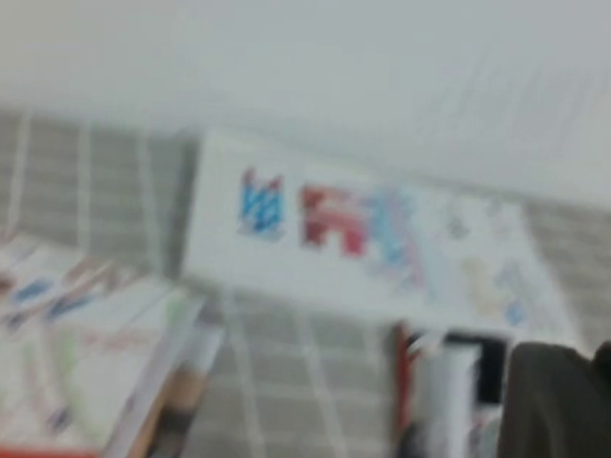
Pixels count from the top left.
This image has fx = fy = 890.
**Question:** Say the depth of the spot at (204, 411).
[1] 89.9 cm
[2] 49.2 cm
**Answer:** [2]

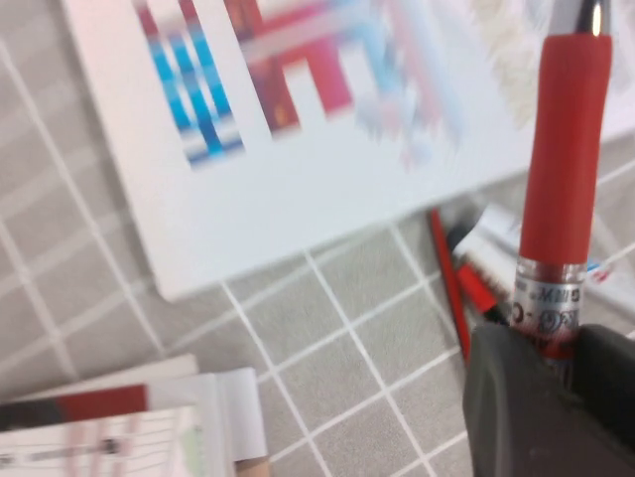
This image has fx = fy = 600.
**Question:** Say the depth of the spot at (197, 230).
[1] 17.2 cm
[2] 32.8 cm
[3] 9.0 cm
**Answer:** [2]

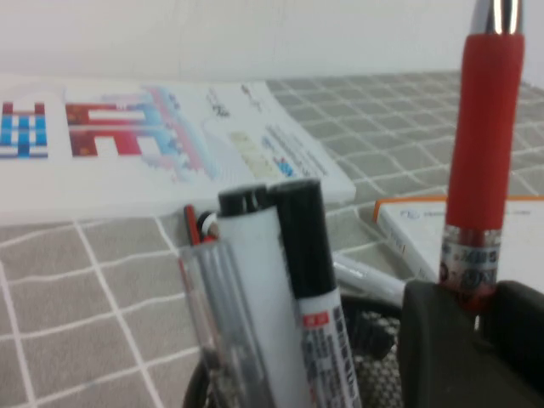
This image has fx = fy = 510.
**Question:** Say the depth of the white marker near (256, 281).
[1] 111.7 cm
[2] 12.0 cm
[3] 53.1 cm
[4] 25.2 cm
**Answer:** [2]

